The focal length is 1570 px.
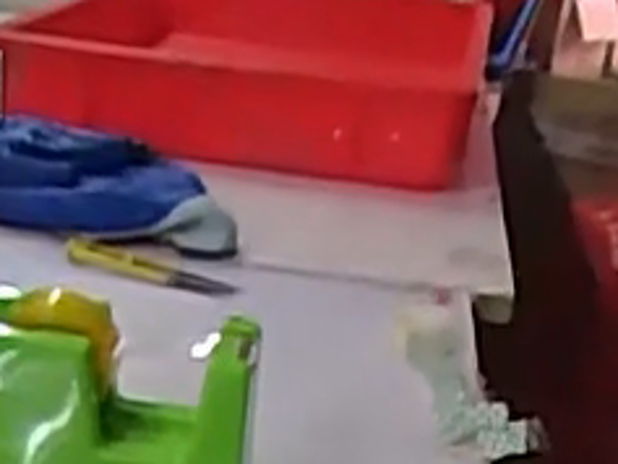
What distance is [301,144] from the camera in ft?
3.644

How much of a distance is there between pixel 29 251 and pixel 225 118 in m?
0.258

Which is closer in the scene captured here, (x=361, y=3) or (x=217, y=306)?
(x=217, y=306)

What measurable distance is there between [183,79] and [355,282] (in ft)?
0.885

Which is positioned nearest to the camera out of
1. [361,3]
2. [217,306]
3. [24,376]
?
[24,376]

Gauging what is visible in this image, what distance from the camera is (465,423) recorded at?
69.0 cm

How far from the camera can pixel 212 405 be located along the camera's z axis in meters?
0.565

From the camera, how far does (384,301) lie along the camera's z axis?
0.884 meters

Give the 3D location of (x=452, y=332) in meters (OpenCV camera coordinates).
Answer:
(0.074, 0.052, 0.811)

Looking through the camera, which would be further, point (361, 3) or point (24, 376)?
point (361, 3)

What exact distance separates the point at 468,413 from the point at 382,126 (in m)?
0.431

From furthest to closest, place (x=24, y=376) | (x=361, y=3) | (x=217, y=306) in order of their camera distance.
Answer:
(x=361, y=3)
(x=217, y=306)
(x=24, y=376)

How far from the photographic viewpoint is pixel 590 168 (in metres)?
2.515

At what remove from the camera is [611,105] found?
2667 millimetres

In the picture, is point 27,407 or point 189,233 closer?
point 27,407

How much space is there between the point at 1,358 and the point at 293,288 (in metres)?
0.324

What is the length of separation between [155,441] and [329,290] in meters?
0.286

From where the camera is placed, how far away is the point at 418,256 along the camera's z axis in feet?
3.168

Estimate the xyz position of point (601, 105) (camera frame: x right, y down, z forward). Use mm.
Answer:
(500, -216, 2710)

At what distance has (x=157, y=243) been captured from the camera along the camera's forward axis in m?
0.894

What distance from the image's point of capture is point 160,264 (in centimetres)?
86.1

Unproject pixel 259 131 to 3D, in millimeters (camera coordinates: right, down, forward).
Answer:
(-35, -70, 1101)

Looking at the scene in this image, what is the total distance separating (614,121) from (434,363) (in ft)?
6.240
